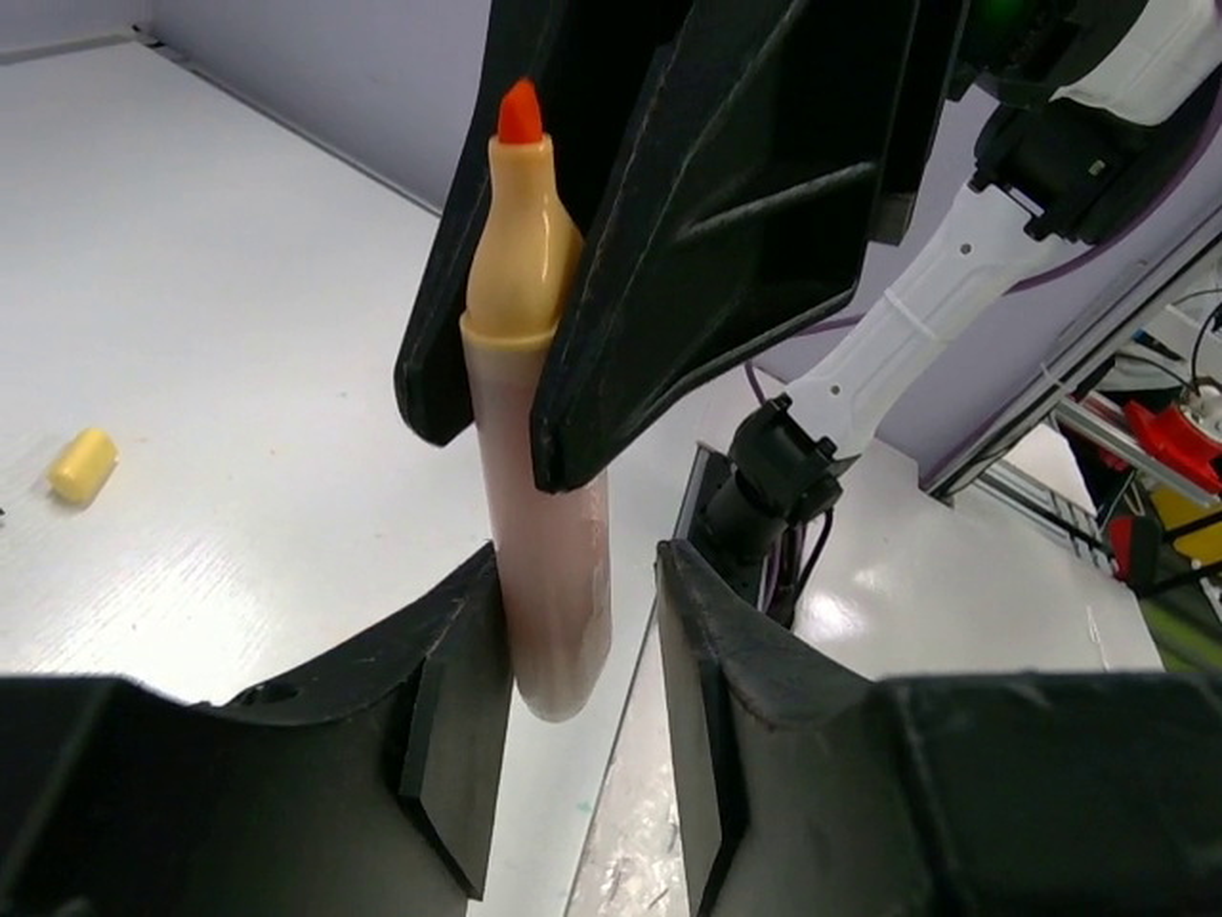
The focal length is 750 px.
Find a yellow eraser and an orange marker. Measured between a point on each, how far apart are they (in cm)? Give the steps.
Yellow eraser: at (86, 459), depth ≈ 42.0 cm
Orange marker: at (548, 535), depth ≈ 11.4 cm
Offset across the image ≈ 29.1 cm
Depth offset = 42.0 − 11.4 = 30.6 cm
Distance = √(offset across the image² + depth offset²) = √(29.1² + 30.6²) = 42.2 cm
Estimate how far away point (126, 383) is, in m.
0.49
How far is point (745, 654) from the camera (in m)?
0.09
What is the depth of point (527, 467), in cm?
10.5
